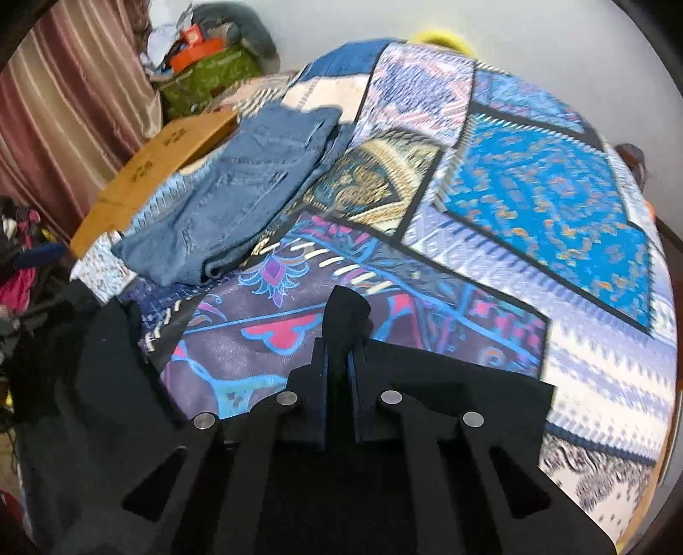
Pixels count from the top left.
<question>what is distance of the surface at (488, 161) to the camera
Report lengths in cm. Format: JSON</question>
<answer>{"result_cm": 22.2}</answer>
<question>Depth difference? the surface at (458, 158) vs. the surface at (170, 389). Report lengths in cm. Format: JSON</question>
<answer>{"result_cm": 8.5}</answer>
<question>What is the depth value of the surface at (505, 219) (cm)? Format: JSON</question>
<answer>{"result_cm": 18.3}</answer>
